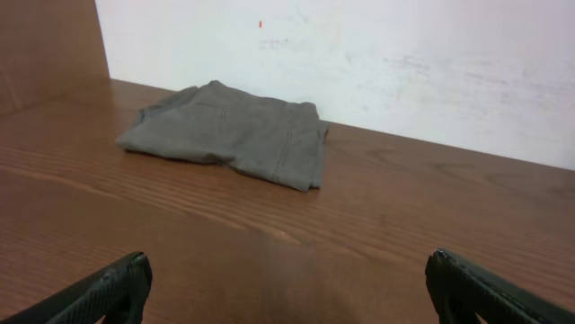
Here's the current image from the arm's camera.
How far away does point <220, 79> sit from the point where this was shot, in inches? 24.0 inches
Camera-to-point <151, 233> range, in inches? 12.1 inches
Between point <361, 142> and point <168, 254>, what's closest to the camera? Point <168, 254>
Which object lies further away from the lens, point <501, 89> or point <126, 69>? Point <126, 69>
